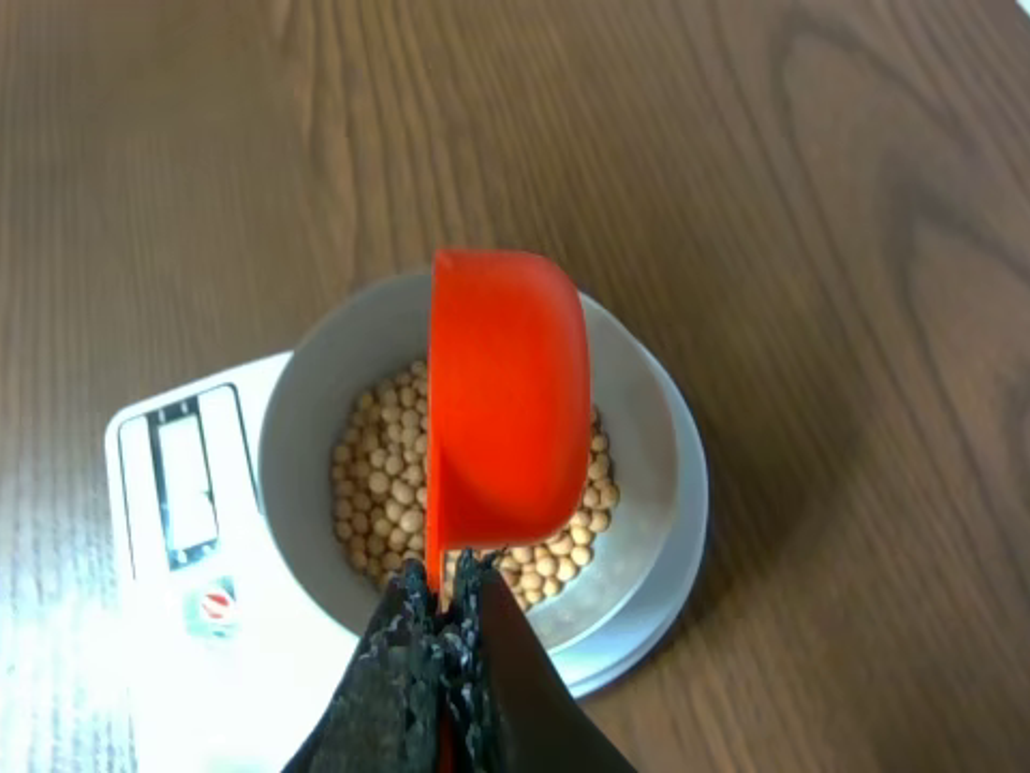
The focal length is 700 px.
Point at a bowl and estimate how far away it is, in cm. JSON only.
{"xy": [361, 344], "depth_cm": 23.2}
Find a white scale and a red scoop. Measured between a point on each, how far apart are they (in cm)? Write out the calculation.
White scale: pixel (239, 651), depth ≈ 24.6 cm
Red scoop: pixel (509, 342), depth ≈ 12.4 cm
Offset in the image plane ≈ 13.0 cm
Depth offset = 24.6 - 12.4 = 12.2 cm
Total distance = √(offset in the image plane² + depth offset²) = √(13.0² + 12.2²) = 17.8 cm
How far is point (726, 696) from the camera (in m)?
0.24
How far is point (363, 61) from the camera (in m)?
0.37
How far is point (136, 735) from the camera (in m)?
0.24
